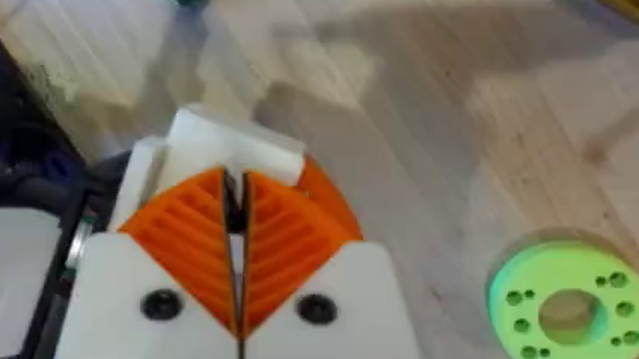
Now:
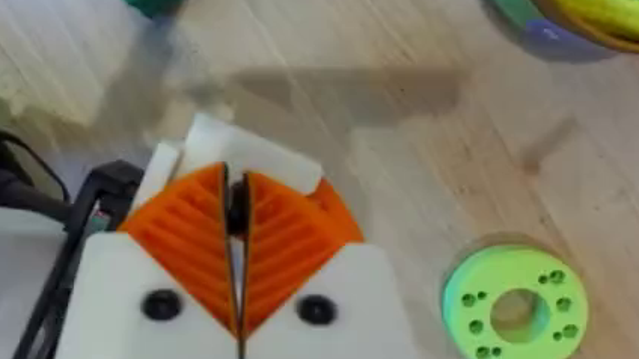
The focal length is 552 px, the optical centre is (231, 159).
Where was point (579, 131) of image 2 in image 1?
out of view
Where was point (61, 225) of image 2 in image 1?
[57, 223]
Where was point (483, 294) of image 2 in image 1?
[530, 293]
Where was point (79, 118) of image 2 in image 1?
[123, 102]
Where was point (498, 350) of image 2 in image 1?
[546, 352]
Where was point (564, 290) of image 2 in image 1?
[625, 294]
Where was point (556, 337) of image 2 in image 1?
[615, 342]
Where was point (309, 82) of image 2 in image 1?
[347, 66]
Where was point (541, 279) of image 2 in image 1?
[599, 281]
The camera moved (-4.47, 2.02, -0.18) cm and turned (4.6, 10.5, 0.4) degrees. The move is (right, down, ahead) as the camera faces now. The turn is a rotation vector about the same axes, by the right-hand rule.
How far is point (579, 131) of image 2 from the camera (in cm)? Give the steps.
In image 1: out of view, so can't triangulate
Estimated depth ~ 36.3 cm
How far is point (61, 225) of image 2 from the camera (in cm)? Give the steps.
In image 1: (57, 223)
Lens distortion: small
With the camera's turn undone = (57, 223) rotated by (-4.6, -10.5, -0.4) degrees = (-65, 277)
Shift in x = -65 - 61 = -126 px
Pixels from centre = -65 - 231 = -296 px
Depth = (focal length * move right - pixels from centre * move ahead) / shift = (552 * (-4.47) - (-296) * (-0.18)) / (-126) = (-2467.44 - 53.28) / (-126) = -2520.72 / (-126) = 20.0 cm
